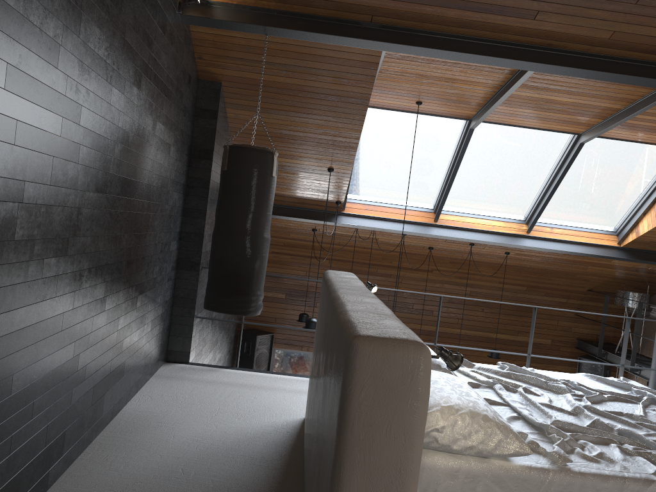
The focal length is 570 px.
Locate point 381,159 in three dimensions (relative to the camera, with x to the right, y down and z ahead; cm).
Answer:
(69, -110, 732)

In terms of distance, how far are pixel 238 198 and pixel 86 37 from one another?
5.96 feet

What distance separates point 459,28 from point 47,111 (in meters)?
3.15

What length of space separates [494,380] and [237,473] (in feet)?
5.00

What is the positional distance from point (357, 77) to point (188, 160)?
66.9 inches

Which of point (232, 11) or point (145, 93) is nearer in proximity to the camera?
point (145, 93)

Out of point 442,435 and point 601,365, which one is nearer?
point 442,435

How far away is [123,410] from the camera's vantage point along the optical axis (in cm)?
389

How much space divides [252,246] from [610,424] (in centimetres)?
258

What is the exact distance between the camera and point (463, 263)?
8.42 meters

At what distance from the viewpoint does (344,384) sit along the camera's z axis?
1.62 m

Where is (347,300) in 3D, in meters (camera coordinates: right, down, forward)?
(0.08, 0.23, 2.40)

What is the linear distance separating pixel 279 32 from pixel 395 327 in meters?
3.16

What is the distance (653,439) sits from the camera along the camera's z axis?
8.34 feet

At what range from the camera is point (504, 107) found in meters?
6.11

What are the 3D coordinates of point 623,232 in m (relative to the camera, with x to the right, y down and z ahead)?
(4.09, -0.17, 7.88)

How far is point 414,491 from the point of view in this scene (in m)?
1.62

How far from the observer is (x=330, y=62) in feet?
15.8

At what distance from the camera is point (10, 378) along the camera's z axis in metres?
2.18

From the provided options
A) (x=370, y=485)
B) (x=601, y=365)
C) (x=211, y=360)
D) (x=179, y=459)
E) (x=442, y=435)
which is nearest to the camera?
(x=370, y=485)

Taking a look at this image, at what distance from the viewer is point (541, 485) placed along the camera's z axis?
2.06 meters

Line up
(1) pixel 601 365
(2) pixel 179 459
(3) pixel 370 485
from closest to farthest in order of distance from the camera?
(3) pixel 370 485 < (2) pixel 179 459 < (1) pixel 601 365

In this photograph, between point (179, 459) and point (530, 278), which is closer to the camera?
point (179, 459)
